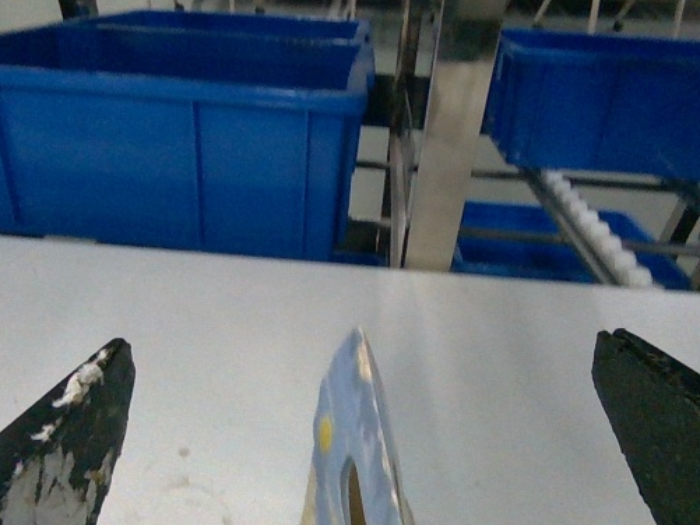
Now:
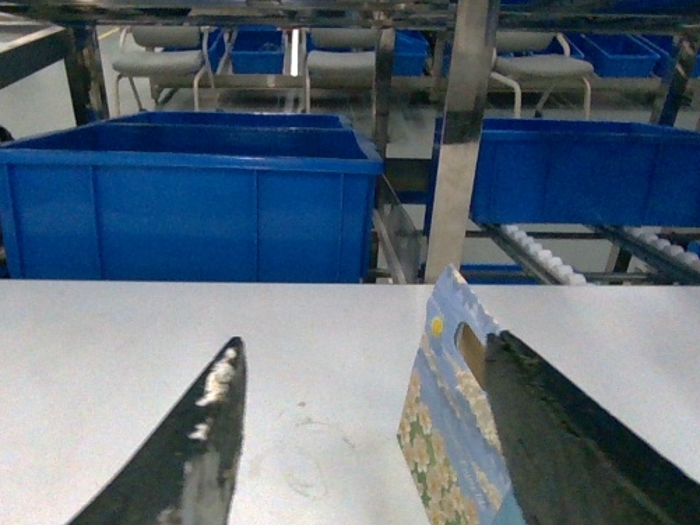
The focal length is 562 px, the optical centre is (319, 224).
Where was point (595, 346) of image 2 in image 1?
hidden
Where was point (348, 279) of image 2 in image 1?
[312, 248]
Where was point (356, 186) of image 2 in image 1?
[327, 127]
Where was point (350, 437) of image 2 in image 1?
[231, 520]
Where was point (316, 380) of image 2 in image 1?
[215, 413]
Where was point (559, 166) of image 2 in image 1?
[625, 101]
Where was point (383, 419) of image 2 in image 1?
[288, 493]
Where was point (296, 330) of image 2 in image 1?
[213, 328]
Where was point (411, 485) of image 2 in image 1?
out of view
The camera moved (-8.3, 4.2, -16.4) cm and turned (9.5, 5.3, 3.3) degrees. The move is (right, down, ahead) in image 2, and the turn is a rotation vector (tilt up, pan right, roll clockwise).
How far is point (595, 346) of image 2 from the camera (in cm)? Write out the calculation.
Match in image 1: hidden, so can't triangulate
Depth by eye ~ 51.7 cm
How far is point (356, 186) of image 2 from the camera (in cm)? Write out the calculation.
Match in image 1: (327, 127)
Lens distortion: small
Corrected for the turn = (327, 127) rotated by (-9.5, -5.3, -3.3) degrees = (272, 222)
Disparity in x = 272 - 356 = -84 px
Pixels from centre = 272 - 319 = -47 px
Depth = (focal length * move right - pixels from centre * move ahead) / disparity = (562 * (-8.3) - (-47) * (-16.4)) / (-84) = (-4664.6 - 770.8) / (-84) = -5435.4 / (-84) = 64.7 cm
